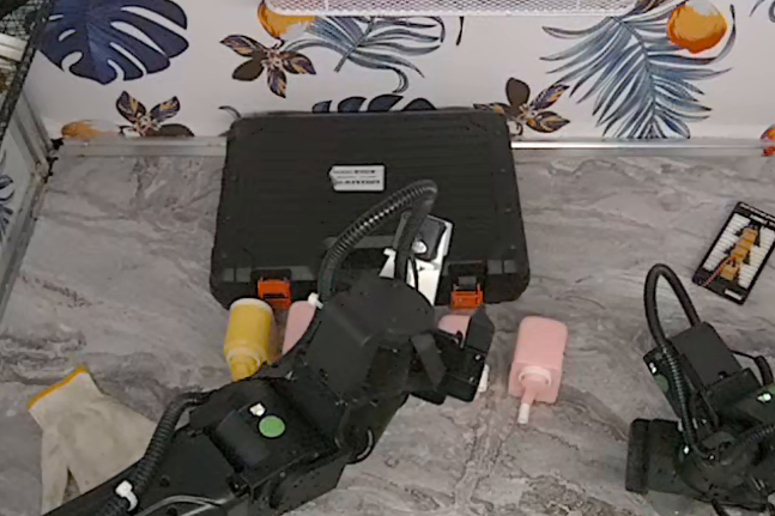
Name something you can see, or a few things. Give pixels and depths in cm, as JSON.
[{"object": "black plastic tool case", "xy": [288, 181], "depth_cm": 110.9}]
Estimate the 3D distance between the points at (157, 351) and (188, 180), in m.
0.27
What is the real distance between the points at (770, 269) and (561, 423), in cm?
35.2
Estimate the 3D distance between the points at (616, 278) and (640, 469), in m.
0.33
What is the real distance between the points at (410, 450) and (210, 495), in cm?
47.2
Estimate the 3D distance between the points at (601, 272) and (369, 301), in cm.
60.9
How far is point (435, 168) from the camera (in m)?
1.12
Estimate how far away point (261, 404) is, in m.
0.56
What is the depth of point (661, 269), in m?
0.78
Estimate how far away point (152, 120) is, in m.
1.27
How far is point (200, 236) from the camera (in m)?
1.15
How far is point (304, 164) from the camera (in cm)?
112.7
